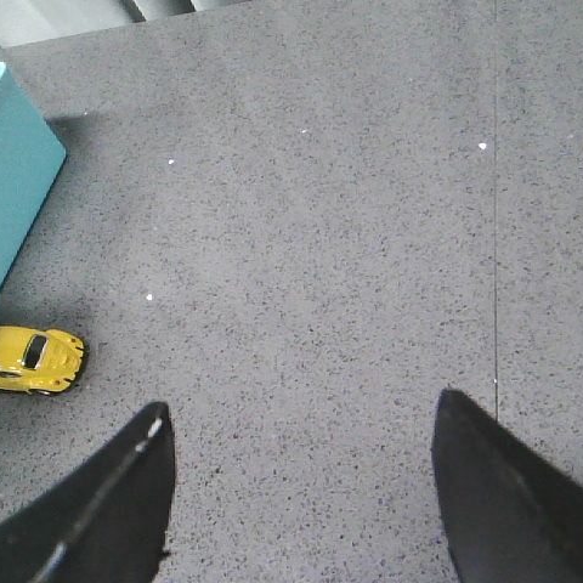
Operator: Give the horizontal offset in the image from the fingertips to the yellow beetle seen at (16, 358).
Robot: left by 20 cm
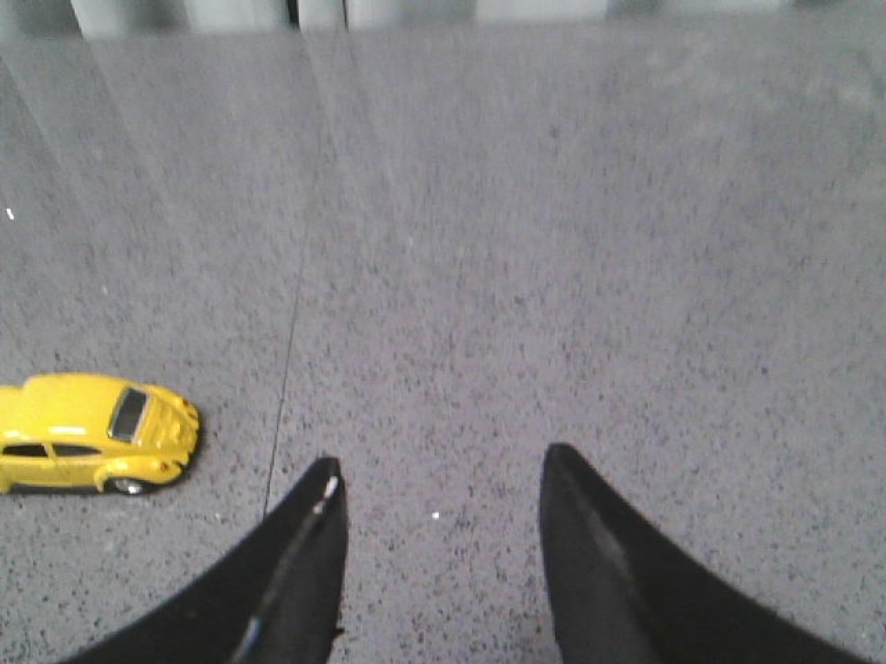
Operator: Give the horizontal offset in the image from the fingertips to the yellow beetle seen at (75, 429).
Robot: left by 15 cm
